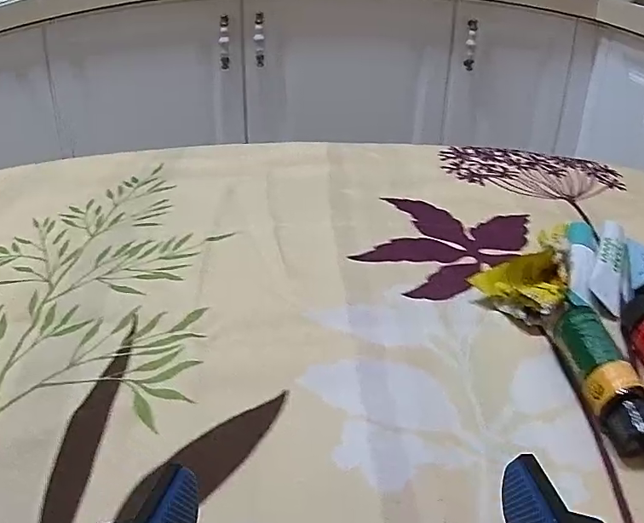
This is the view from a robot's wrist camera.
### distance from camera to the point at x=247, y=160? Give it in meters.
About 0.410 meters

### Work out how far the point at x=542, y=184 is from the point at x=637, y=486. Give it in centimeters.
About 27.1 centimeters

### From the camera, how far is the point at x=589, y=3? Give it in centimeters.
About 96.7 centimeters

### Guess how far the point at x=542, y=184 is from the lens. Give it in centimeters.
About 37.9 centimeters

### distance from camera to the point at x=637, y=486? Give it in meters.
About 0.155 meters

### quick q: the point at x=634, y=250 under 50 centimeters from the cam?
Yes

